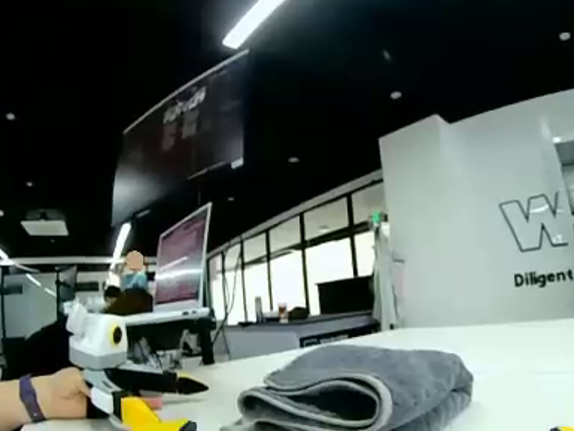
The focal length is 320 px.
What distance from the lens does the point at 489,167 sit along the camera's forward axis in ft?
7.771

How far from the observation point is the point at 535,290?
1.873 metres

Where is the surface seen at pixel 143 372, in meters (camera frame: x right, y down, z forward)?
(-0.206, 0.192, 0.359)

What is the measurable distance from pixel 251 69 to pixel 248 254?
212.64 inches

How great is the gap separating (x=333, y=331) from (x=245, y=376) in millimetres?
2003

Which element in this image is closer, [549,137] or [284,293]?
[549,137]

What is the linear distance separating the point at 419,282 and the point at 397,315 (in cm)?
37.2

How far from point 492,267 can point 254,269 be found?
14.230 feet

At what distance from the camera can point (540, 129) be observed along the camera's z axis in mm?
2050

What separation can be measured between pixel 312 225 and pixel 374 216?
1.285 meters

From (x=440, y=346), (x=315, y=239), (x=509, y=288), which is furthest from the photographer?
(x=315, y=239)

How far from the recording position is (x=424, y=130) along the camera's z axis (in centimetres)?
283.2

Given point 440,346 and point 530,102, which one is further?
point 530,102

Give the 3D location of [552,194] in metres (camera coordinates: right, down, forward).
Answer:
(2.082, -0.298, 1.900)

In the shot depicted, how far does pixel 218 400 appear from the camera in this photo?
0.384 metres

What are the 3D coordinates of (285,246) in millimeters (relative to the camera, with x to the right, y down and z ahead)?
(-24, 516, 5245)

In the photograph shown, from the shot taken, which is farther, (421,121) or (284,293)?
(284,293)

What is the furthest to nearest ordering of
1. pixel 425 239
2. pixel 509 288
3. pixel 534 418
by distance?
pixel 425 239
pixel 509 288
pixel 534 418

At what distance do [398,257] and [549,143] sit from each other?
1.664 metres

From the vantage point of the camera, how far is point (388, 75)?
255.1 centimetres

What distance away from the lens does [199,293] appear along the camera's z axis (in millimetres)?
671

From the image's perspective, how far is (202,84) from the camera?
838 millimetres

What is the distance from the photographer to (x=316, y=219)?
472.8 centimetres
